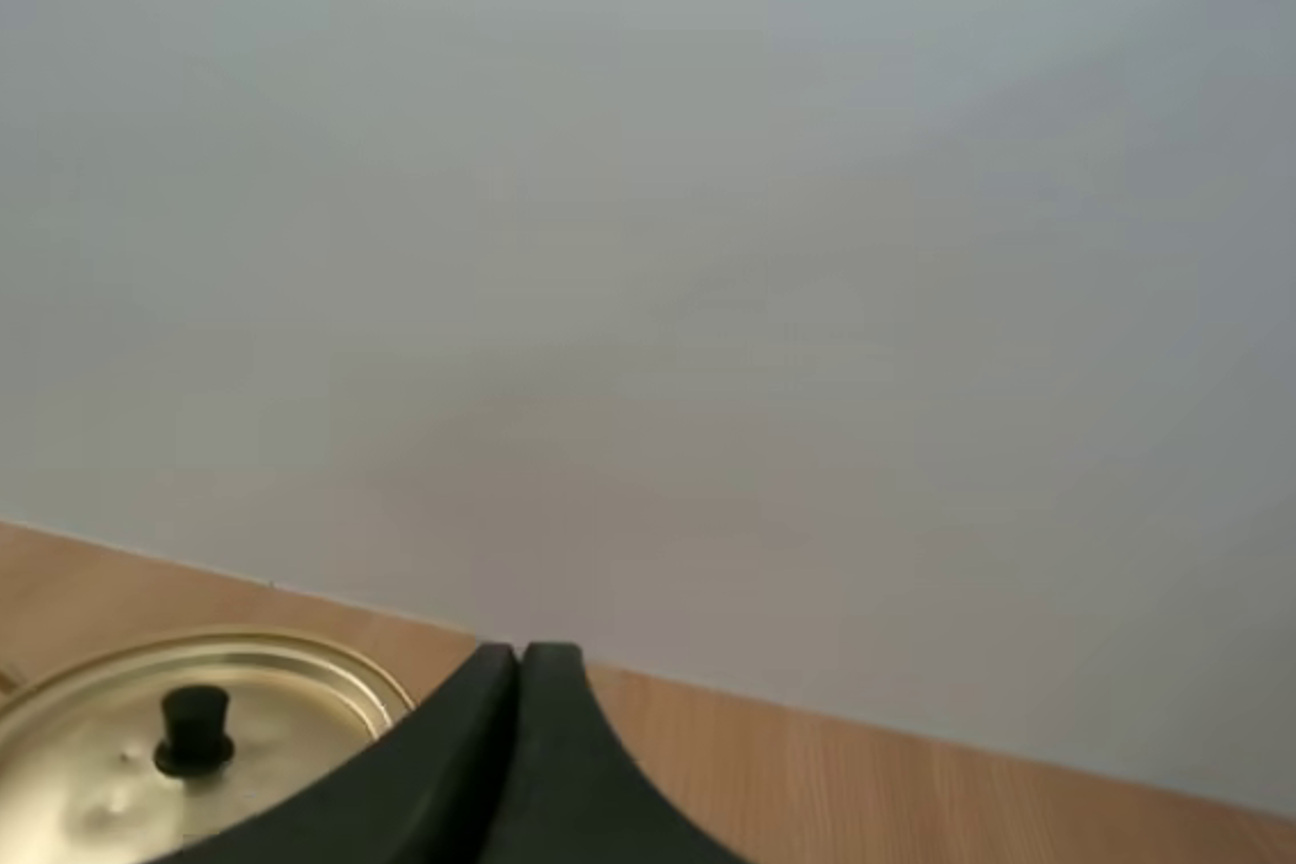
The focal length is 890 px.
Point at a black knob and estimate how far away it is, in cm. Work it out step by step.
Position in the image: (197, 746)
Opposite edges: (193, 686), (193, 776)
Apparent size = 776 - 686 = 90 px
Actual size ~ 3.2 cm
Distance = focal length * actual size / apparent size = 890 * 3.2 / 90 = 31.6 cm
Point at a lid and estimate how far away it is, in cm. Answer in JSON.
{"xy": [147, 746], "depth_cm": 33.0}
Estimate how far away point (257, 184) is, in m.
0.494
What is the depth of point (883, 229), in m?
0.439
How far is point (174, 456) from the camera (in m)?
0.569
